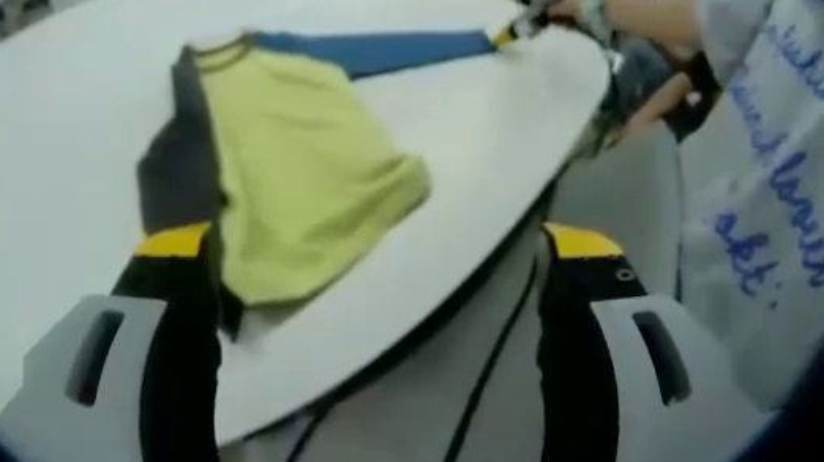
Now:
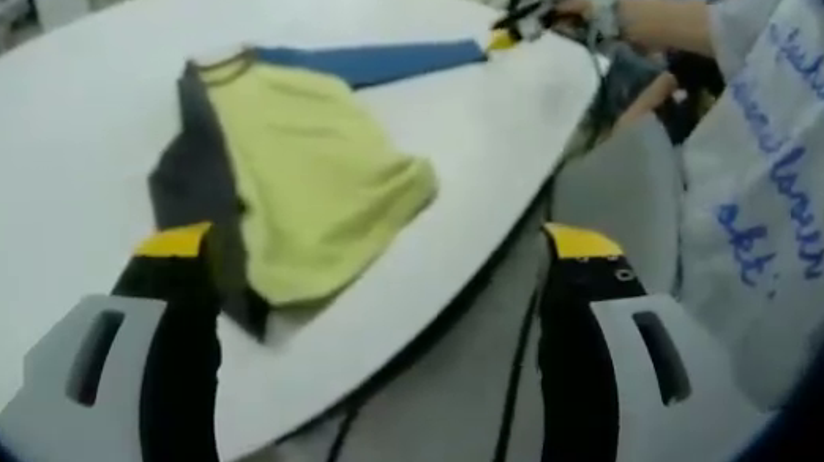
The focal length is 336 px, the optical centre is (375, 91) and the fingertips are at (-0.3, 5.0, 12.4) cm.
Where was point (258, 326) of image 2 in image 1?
[232, 324]
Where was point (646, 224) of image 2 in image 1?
[649, 229]
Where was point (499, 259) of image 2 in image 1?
[499, 257]
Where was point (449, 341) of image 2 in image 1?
[441, 339]
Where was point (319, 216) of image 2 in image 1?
[305, 212]
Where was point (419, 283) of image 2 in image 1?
[403, 287]
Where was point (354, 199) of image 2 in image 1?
[344, 195]
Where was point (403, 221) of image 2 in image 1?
[392, 220]
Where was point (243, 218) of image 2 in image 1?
[224, 211]
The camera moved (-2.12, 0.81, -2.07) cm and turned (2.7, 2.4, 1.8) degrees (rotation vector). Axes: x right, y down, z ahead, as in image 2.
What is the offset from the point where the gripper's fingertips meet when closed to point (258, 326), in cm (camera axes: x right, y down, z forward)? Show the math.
Same point in image 1: (232, 324)
Lens distortion: too large to triangulate
Depth by eye ≈ 21.1 cm
Right of the camera ≈ -9.5 cm
Down from the camera ≈ 19.0 cm
Offset = (right, down, depth) − fingertips = (-9.5, 19.0, 21.1) − (-0.3, 5.0, 12.4) = (-9.2, 14.0, 8.7) cm
Between the fingers? no
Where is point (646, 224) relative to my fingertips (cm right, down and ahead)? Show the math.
Same point in image 1: (649, 229)
Lens distortion: too large to triangulate
Depth by eye ≈ 19.3 cm
Right of the camera ≈ 22.5 cm
Down from the camera ≈ 11.0 cm
Offset = (right, down, depth) − fingertips = (22.5, 11.0, 19.3) − (-0.3, 5.0, 12.4) = (22.8, 6.0, 6.9) cm
Between the fingers? no
